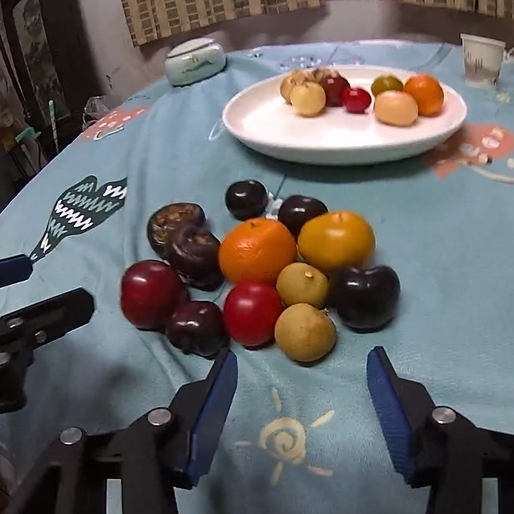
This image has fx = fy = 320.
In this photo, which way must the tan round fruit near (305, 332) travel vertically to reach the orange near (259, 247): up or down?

Up

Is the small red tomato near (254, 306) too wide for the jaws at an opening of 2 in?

No

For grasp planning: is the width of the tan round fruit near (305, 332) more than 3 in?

No

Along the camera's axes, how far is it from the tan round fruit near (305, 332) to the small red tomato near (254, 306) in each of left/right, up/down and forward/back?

Left by 1.0 in, up by 0.4 in and forward by 0.5 in

